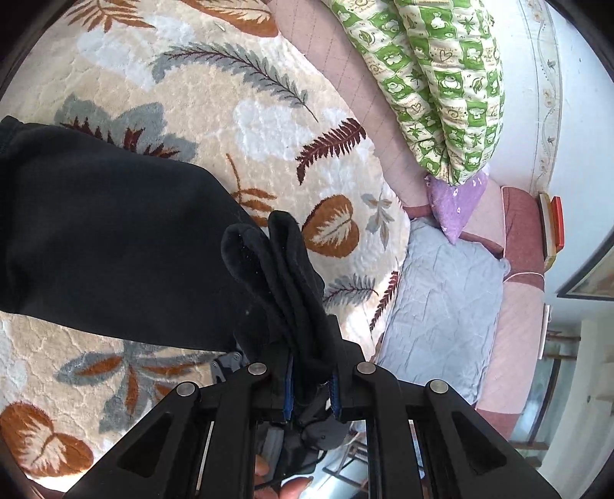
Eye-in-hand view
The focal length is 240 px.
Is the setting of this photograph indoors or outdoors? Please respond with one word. Indoors
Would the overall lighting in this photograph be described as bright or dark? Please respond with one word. Bright
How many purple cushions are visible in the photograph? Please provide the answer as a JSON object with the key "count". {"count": 1}
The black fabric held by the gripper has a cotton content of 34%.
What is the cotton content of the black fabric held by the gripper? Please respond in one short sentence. The cotton content of the black fabric is 34%.
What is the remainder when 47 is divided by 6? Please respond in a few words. The remainder is 5.
How much further away from here is the grey pillow at <441, 307> than pixel <410, 136> (mm)? 222
